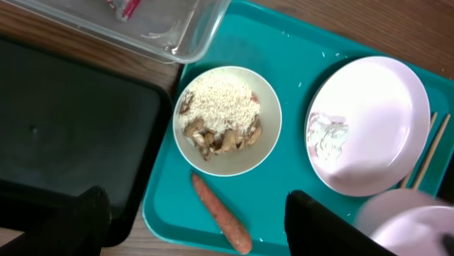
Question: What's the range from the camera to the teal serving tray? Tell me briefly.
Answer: The distance from the camera to the teal serving tray is 34.7 centimetres.

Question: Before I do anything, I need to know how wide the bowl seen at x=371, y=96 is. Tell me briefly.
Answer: Measured across, the bowl seen at x=371, y=96 comes to 18.3 centimetres.

